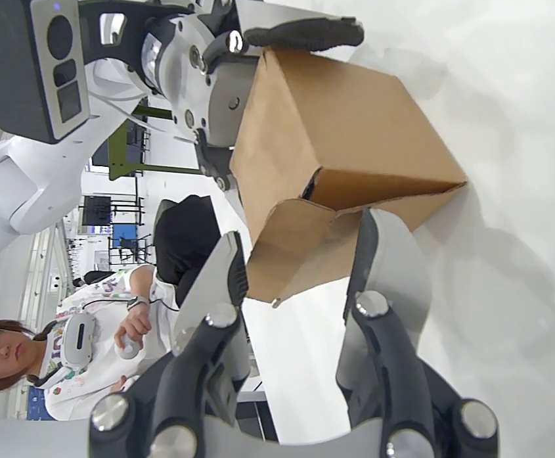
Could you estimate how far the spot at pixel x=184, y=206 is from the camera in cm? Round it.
Around 77 centimeters.
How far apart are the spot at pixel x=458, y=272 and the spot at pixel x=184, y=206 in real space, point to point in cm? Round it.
Around 71 centimeters.
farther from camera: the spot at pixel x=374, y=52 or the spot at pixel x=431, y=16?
The spot at pixel x=374, y=52.
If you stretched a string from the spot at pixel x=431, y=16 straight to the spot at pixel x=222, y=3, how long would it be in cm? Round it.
Around 11 centimeters.
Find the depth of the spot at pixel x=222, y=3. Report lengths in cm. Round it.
Around 16 centimeters.
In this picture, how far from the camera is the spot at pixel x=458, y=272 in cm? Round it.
Around 14 centimeters.
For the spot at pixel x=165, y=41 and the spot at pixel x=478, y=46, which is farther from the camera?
The spot at pixel x=165, y=41.
